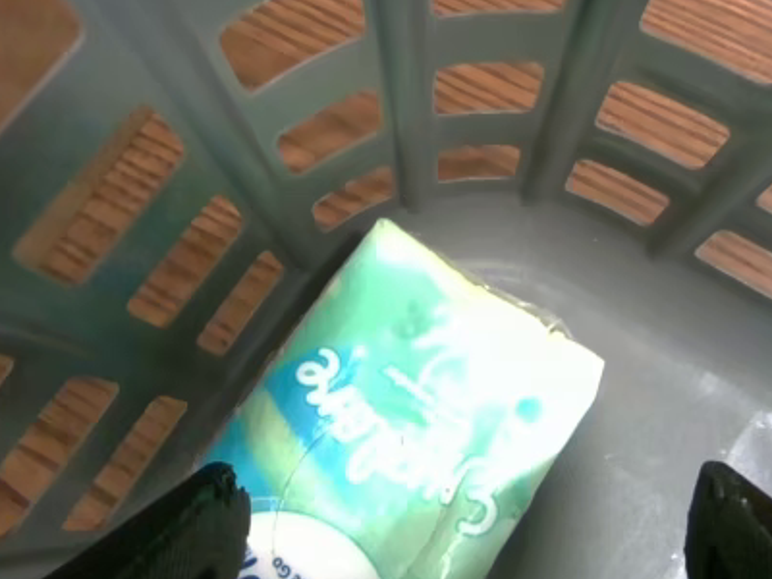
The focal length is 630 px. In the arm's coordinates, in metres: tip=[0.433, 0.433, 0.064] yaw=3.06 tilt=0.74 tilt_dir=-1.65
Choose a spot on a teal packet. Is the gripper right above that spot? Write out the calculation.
Teal packet: pixel (396, 433)
Where the gripper would land: (434, 495)
Gap right in the picture: about -0.007 m
Gap up in the picture: about 0.010 m
Picture right, in the arm's axes = (cos(yaw), sin(yaw)) = (cos(3.06), sin(3.06)) = (-0.997, 0.082)
Picture up, in the arm's axes = (-sin(yaw), cos(yaw)) = (-0.082, -0.997)
Move = gap right * picture right + gap up * picture up = -0.007 * (-0.997, 0.082) + 0.010 * (-0.082, -0.997) = (0.006, -0.011) m
Target = tip + move = (0.433, 0.433) + (0.006, -0.011) = (0.439, 0.422) m
Length of the move = sqrt(0.006^2 + (-0.011)^2) = 0.013 m
Lined up (within 0.02 m)? 0.013 < 0.02, so yes
